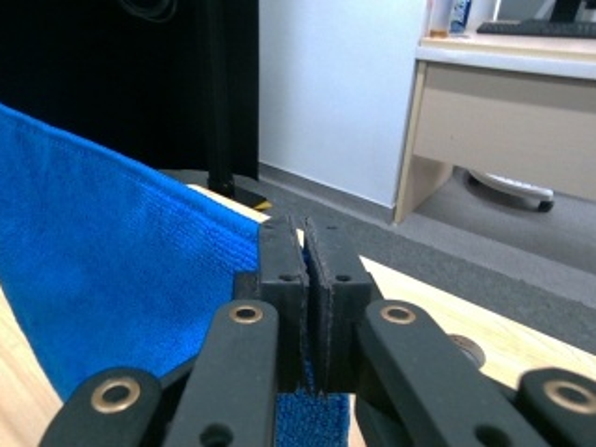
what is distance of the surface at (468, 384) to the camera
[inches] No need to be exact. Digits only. 2
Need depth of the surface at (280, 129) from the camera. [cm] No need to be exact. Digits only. 196
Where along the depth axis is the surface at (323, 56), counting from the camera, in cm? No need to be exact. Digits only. 165
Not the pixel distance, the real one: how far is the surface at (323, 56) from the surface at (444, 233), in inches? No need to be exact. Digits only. 34
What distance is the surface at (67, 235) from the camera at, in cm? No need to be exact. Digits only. 20
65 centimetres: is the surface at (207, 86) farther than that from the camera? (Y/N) Y
